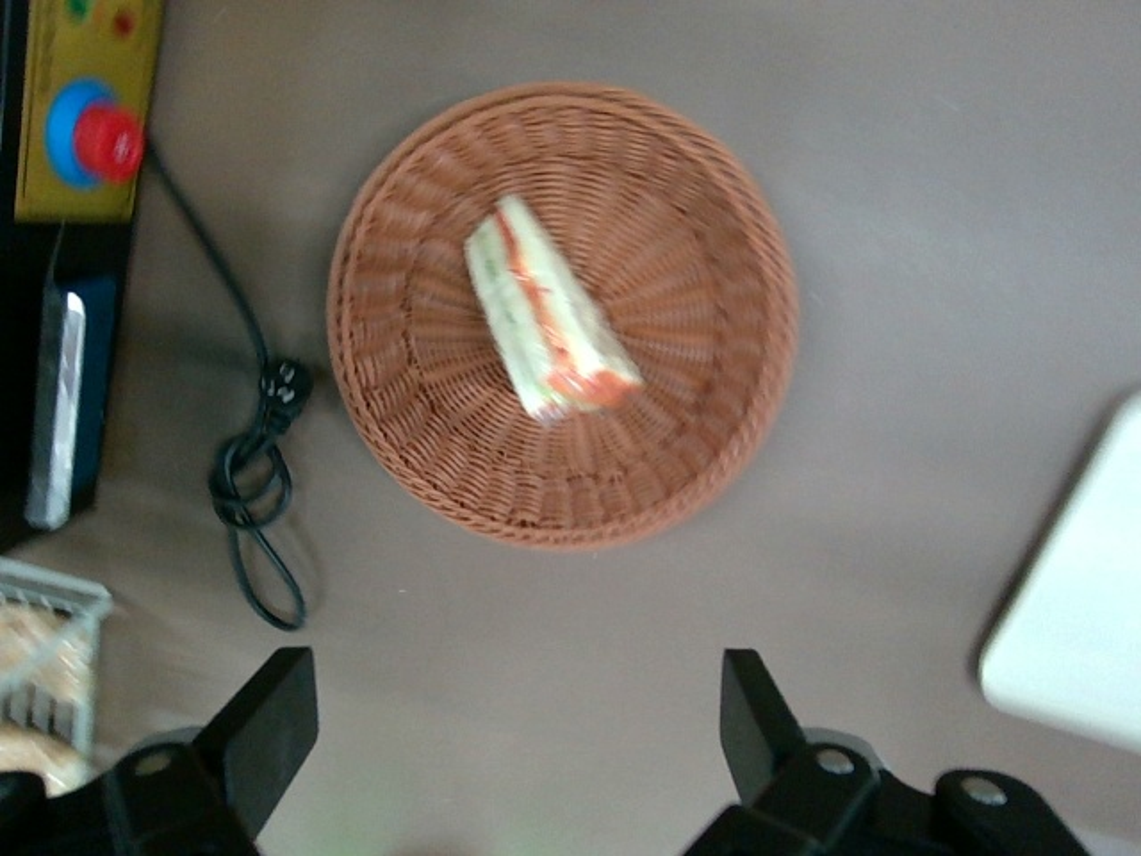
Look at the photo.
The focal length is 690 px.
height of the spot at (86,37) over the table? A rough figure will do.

Its height is 3 inches.

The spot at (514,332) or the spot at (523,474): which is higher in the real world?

The spot at (514,332) is higher.

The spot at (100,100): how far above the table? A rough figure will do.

Its height is 3 inches.

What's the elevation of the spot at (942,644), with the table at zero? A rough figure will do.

Its height is 0 inches.

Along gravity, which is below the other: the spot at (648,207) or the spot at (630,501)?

The spot at (648,207) is lower.

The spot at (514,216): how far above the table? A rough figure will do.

It's 2 inches up.

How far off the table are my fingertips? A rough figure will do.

The tips are 14 inches up.

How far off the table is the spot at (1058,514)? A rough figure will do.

It's 0 inches up.

